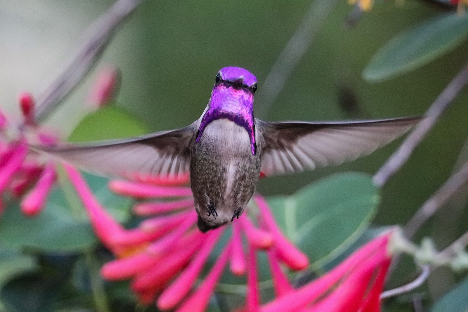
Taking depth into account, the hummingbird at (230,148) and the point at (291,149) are 37 mm apart.
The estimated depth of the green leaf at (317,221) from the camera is 299 mm.
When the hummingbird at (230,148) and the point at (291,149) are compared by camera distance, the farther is the point at (291,149).
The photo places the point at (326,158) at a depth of 239 mm.
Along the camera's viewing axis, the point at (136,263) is 273 mm out.
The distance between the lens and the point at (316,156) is 241 mm.
